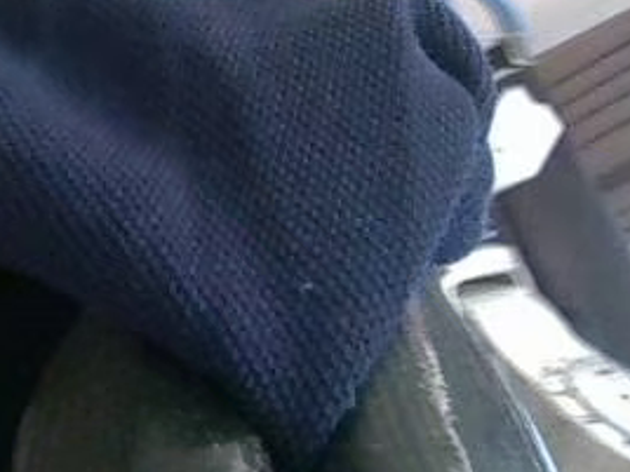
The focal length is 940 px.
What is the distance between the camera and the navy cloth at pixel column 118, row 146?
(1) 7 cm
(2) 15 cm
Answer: 1
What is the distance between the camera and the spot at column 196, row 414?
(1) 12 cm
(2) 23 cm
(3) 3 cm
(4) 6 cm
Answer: 4
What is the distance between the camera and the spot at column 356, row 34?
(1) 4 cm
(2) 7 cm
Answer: 2
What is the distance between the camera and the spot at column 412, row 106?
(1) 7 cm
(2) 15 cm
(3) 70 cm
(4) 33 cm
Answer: 1
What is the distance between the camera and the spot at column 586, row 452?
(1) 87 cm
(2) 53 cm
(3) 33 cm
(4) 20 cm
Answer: 3
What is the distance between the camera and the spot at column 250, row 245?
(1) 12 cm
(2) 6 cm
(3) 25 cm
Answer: 2
